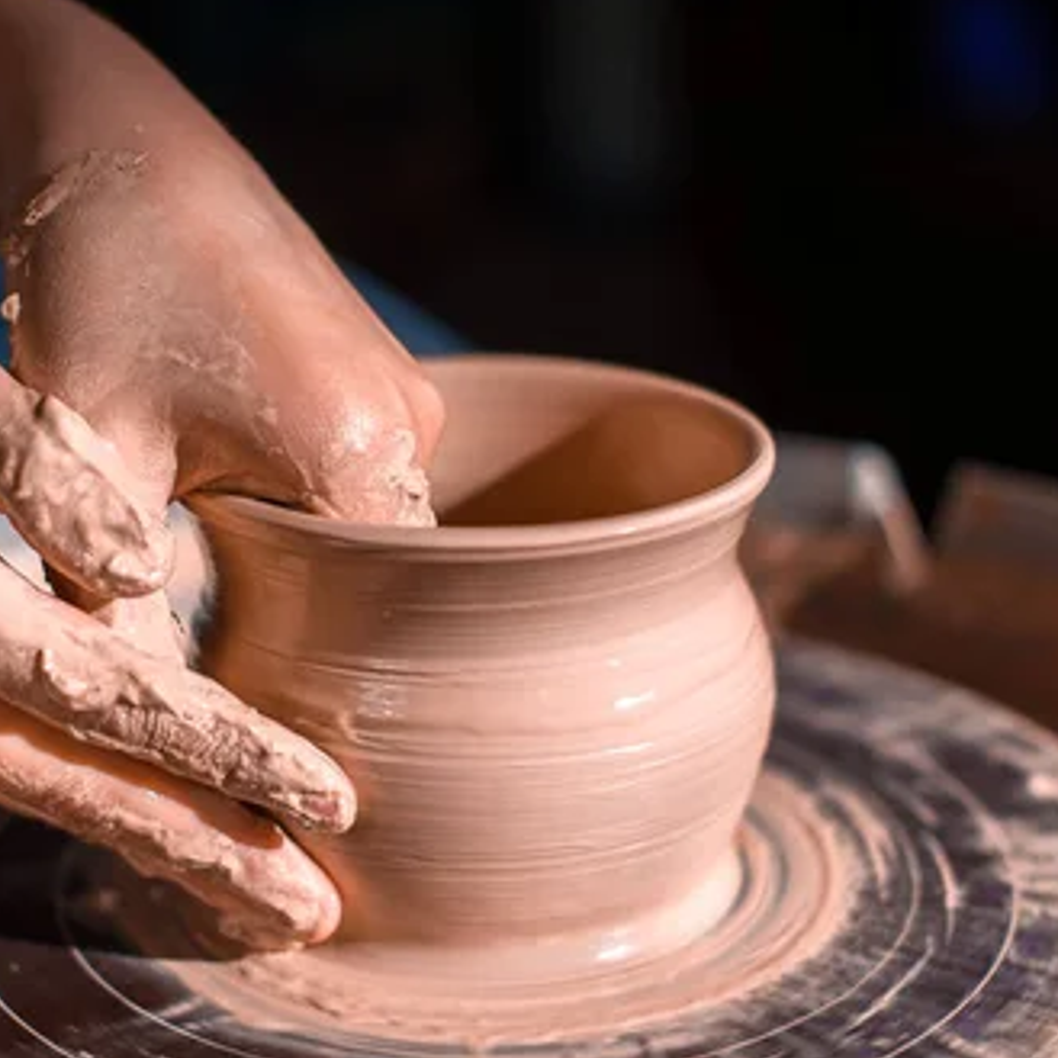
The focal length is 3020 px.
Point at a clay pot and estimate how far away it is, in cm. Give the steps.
Position in the image: (525, 667)
Edges: (474, 950), (577, 364)
Size in the image = sqrt((577 - 474)**2 + (950 - 364)**2) = 595 px
True size ~ 13.7 cm
Depth = focal length * true size / size in the image = 3020 * 13.7 / 595 = 69.5 cm
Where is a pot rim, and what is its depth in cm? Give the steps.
Position in the image: (535, 532)
Edges: (207, 519), (773, 448)
Size in the image = sqrt((773 - 207)**2 + (519 - 448)**2) = 570 px
True size ~ 12.8 cm
Depth = focal length * true size / size in the image = 3020 * 12.8 / 570 = 67.8 cm
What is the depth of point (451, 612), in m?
0.678
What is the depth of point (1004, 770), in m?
0.808
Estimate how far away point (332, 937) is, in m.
0.724
